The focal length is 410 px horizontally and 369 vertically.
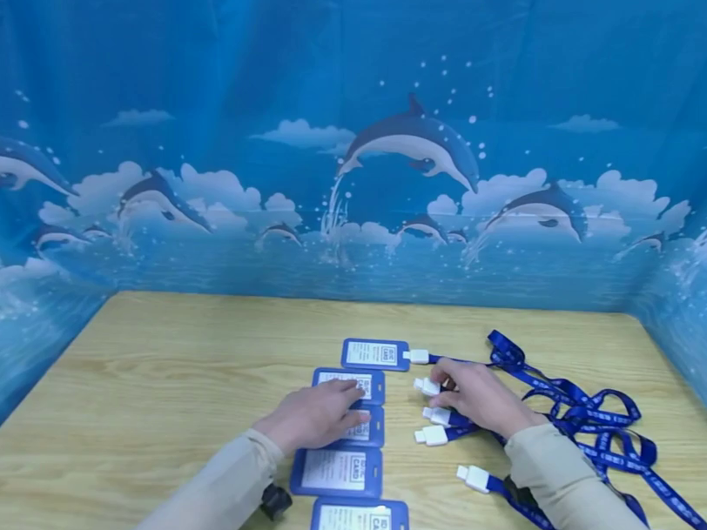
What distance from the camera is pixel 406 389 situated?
0.625 metres

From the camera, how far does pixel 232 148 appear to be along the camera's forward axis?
22.39 inches

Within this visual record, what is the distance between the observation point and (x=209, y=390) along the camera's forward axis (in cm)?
61.1

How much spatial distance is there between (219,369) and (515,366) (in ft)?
1.550

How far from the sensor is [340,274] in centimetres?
73.4

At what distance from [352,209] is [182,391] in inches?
15.37

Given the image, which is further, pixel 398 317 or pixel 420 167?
pixel 398 317

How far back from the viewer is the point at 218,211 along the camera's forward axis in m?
0.639

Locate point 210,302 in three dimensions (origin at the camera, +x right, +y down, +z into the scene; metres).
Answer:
(-0.269, 0.078, 0.782)

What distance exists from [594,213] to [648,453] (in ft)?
1.215

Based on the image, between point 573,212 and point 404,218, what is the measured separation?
0.831 feet

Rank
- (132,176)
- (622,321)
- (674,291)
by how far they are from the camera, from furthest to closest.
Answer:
(622,321), (674,291), (132,176)

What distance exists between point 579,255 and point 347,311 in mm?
412

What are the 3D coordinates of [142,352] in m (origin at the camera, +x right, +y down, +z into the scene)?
(-0.339, 0.157, 0.669)

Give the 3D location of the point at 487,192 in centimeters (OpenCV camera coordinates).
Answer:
(19.4, -11.6, 59.5)

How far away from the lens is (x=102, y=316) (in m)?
0.742

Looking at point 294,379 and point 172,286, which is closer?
point 294,379

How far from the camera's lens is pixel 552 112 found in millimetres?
513

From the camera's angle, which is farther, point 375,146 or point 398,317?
point 398,317

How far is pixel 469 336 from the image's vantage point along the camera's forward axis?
72.7 centimetres

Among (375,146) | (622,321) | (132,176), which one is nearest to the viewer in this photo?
(375,146)

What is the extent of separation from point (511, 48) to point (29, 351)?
808 mm

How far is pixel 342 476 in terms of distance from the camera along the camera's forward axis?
0.507 meters
